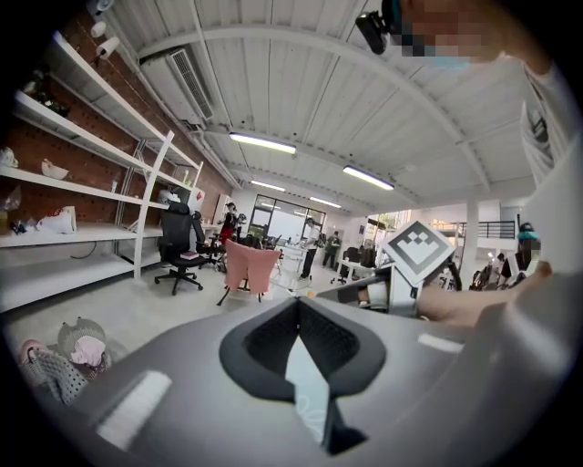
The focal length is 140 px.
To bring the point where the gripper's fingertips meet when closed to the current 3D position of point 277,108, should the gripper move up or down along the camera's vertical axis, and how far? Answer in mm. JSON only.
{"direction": "up", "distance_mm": 1940}

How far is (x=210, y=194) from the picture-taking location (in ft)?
13.064

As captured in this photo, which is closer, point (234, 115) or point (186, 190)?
point (234, 115)

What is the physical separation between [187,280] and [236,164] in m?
3.831

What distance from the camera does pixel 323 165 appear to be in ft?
10.000

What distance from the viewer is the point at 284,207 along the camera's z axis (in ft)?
15.550

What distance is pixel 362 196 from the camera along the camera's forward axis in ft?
13.651

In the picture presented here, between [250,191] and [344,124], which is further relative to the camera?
[250,191]

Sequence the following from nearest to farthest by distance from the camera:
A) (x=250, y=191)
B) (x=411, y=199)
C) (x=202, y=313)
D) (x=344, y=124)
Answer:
1. (x=202, y=313)
2. (x=344, y=124)
3. (x=411, y=199)
4. (x=250, y=191)

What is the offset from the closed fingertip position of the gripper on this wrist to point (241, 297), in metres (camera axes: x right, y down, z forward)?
(-0.759, 0.910, 1.720)

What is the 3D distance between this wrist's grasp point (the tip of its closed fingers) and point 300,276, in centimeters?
367.0

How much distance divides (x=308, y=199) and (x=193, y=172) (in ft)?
11.639

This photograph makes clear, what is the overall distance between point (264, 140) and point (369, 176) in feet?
6.571

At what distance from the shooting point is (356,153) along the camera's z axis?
229.0 centimetres

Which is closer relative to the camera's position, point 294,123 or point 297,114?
point 297,114

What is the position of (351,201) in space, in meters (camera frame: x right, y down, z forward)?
(2.000, -1.070, 4.471)

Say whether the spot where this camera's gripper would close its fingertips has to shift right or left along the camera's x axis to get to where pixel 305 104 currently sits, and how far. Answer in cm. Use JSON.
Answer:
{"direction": "right", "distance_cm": 16.7}

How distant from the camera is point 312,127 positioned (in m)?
1.946

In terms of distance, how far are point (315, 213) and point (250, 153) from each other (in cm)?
285.3

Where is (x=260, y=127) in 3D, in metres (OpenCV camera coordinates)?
(-0.623, -1.978, 2.182)

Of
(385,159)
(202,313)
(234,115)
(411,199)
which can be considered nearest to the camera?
(202,313)

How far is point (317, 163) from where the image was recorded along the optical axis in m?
3.051

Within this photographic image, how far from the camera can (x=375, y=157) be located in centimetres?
218.6

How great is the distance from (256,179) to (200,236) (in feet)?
9.489

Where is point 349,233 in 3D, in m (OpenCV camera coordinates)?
(2.088, 0.069, 4.892)

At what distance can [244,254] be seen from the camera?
1.408 m

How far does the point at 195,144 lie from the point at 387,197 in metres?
5.216
